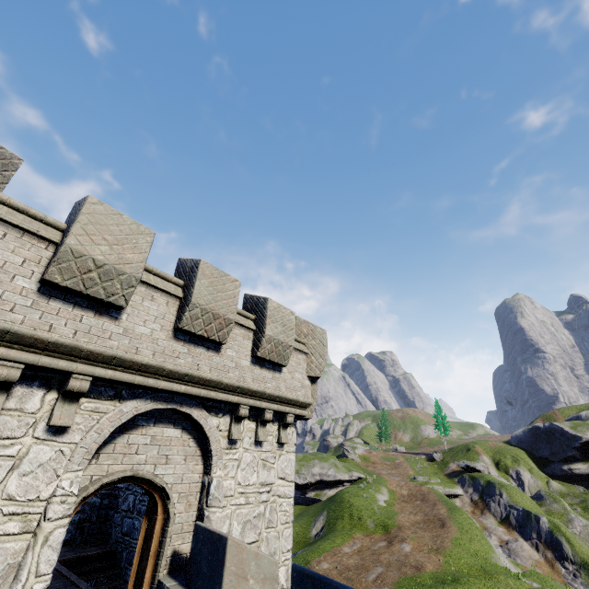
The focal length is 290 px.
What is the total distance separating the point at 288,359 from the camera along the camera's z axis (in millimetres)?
9258

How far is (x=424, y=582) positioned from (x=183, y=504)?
93.7 feet

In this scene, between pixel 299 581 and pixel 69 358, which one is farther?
pixel 69 358

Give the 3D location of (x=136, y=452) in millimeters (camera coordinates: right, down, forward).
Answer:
(-3387, 3387, 6320)

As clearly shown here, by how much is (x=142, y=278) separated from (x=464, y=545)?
4049 cm

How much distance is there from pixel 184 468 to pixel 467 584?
95.2 ft

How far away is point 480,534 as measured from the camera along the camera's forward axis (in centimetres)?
3262

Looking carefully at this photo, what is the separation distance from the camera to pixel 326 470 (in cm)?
4906

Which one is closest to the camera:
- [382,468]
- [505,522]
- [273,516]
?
[273,516]

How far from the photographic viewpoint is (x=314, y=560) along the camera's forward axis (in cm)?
2916

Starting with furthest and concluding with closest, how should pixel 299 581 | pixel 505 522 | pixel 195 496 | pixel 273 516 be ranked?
pixel 505 522, pixel 273 516, pixel 195 496, pixel 299 581

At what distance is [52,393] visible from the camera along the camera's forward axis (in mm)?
5176

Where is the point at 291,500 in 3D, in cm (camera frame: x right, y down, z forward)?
(-10, 625, 895)

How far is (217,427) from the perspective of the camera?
7.59 meters

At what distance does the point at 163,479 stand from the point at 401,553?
110 feet

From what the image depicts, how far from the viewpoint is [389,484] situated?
45.6 metres

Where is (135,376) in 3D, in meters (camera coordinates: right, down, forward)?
(-3.21, 1.67, 5.95)

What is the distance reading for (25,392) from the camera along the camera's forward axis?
490cm

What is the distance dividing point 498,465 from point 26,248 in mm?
71107

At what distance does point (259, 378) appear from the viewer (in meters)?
8.52

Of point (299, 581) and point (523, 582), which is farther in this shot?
point (523, 582)

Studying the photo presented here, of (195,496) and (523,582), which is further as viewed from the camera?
(523,582)

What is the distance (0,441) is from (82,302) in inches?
94.0
